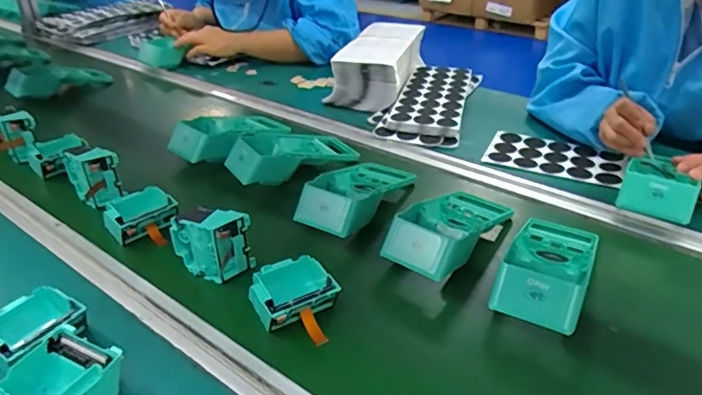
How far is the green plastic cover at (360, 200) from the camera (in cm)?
67.6
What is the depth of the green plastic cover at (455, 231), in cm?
60.4
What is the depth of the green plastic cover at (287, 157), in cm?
76.4
